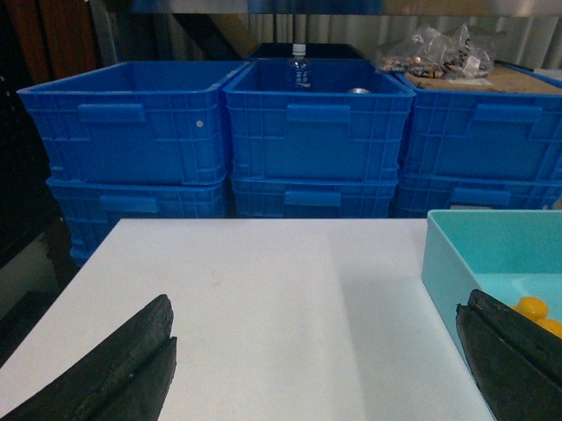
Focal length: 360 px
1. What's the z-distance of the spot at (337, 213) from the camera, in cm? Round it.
68
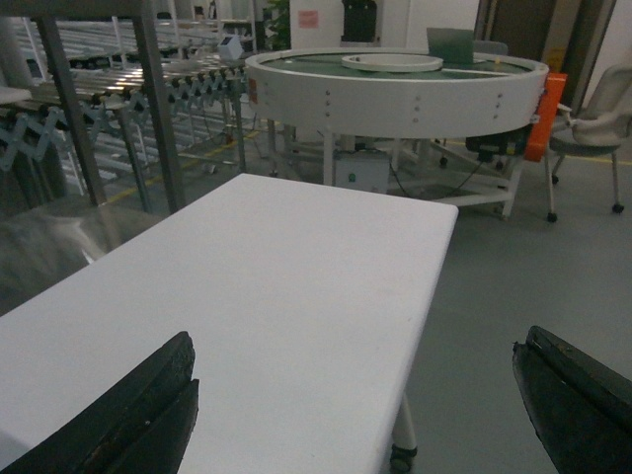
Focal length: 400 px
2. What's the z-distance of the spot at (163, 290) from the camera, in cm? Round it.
55
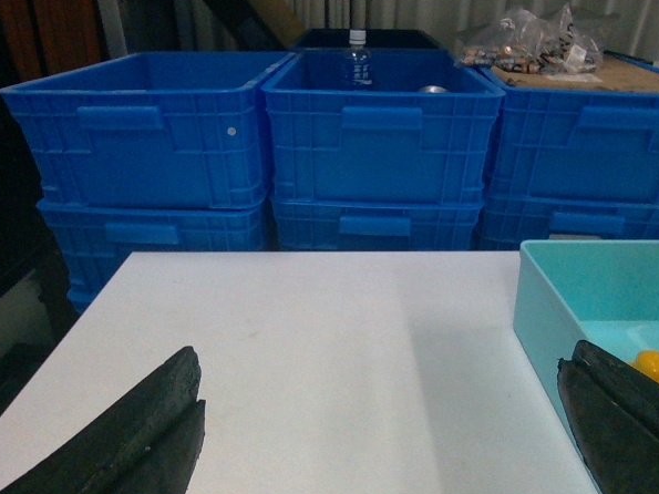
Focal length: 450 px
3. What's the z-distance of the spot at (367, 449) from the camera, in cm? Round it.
36
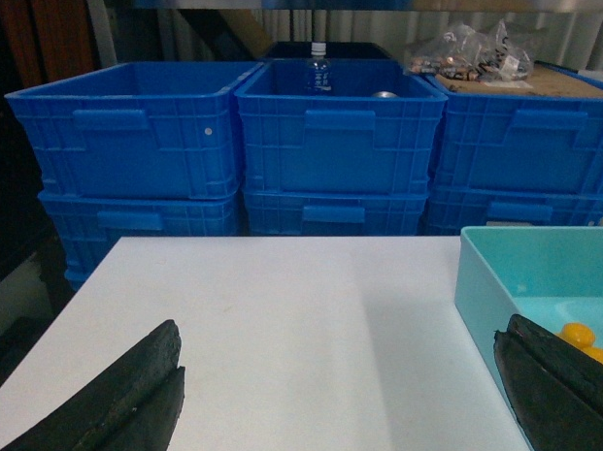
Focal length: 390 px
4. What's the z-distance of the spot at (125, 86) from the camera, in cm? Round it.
87
